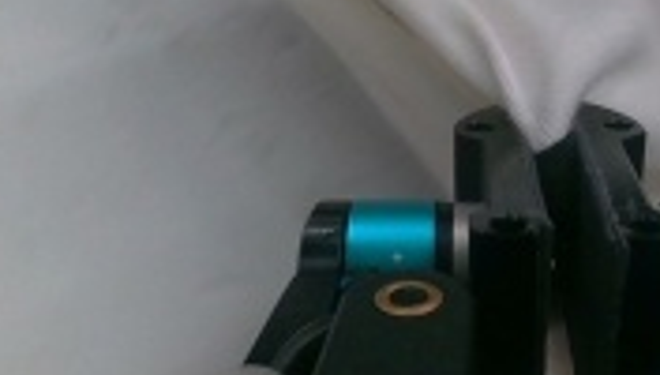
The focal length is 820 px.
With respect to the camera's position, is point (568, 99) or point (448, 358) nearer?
point (448, 358)

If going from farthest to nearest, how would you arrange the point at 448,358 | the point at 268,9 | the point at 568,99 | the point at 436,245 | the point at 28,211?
the point at 268,9
the point at 28,211
the point at 568,99
the point at 436,245
the point at 448,358

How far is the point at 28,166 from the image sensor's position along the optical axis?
170mm

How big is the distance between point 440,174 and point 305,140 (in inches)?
1.23

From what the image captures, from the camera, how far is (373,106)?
186mm

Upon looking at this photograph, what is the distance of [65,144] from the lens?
173mm

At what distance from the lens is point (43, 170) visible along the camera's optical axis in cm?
16.9

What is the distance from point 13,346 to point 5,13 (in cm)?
7.9

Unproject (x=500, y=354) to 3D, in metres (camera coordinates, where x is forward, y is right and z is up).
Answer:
(0.085, 0.018, -0.018)

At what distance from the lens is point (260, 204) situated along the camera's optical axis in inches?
6.66

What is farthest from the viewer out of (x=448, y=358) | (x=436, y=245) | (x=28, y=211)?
(x=28, y=211)

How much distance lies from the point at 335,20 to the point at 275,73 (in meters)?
0.029

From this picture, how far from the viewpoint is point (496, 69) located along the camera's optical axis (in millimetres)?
139

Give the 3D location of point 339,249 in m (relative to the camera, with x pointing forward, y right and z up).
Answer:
(0.089, 0.001, -0.007)

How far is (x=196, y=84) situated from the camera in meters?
0.185

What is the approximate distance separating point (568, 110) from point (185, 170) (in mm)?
78

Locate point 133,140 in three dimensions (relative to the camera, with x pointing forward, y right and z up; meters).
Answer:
(0.175, -0.039, 0.010)

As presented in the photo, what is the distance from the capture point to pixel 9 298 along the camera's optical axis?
0.508ft

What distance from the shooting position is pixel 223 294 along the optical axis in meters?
0.158

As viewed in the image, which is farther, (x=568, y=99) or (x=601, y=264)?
(x=568, y=99)

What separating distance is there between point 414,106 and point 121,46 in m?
0.069

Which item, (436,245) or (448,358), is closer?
(448,358)
